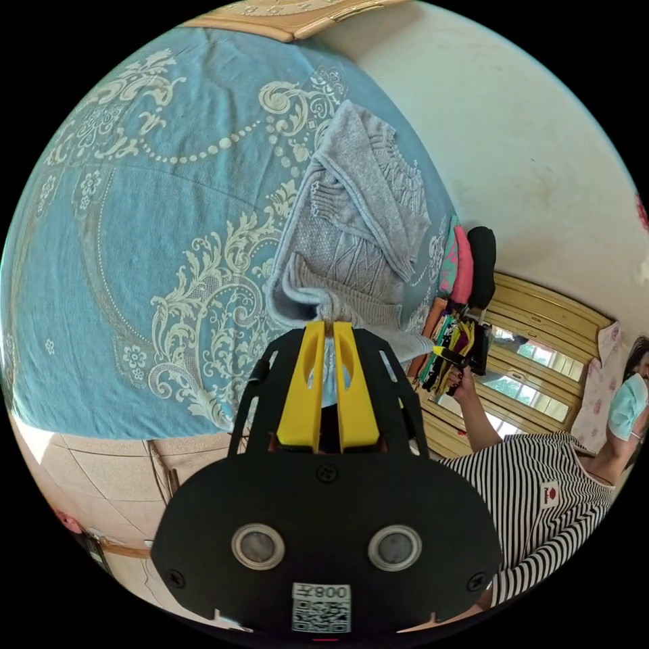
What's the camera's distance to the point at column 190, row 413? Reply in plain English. Looks like 355 mm.
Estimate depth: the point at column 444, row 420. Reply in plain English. About 2023 mm from the camera.
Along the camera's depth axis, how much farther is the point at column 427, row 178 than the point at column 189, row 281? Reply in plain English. My estimate is 364 mm.
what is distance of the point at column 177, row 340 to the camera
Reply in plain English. Estimated at 303 mm.
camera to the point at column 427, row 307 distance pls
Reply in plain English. About 1090 mm.
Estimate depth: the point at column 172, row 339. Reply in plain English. That's 296 mm.
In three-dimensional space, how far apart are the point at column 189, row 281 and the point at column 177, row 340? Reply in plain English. It comes to 117 mm.
